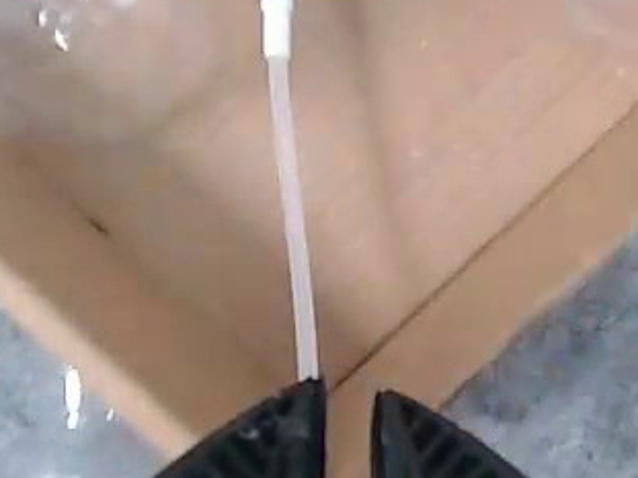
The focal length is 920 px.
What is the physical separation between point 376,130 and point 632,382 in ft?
0.244

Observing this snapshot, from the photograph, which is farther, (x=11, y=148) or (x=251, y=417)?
(x=11, y=148)

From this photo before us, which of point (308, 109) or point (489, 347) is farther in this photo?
point (308, 109)

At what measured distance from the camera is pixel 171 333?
0.168 meters

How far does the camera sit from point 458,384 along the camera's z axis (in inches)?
5.91

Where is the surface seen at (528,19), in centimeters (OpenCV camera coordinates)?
(4.1, -4.3, 17.8)

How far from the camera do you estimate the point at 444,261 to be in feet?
0.600

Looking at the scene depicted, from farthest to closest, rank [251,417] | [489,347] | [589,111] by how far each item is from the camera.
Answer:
1. [589,111]
2. [489,347]
3. [251,417]

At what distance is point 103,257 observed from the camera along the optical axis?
0.567 feet

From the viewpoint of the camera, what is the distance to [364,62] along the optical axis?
180 millimetres

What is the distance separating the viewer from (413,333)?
0.179 metres

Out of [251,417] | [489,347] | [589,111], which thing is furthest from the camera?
[589,111]

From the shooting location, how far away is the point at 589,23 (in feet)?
0.584

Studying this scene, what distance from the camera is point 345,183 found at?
182mm

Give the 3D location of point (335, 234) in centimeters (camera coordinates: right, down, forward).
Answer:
(0.3, -0.1, 18.3)

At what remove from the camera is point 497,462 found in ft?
0.372

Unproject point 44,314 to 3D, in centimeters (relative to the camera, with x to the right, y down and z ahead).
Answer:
(-4.0, 1.1, 14.0)

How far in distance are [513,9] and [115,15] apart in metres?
0.076

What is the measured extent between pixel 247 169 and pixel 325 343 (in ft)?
0.123

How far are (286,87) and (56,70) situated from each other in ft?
0.142

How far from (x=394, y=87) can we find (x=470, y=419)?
0.226 feet

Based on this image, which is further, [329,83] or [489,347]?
[329,83]

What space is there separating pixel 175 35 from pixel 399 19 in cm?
4.3
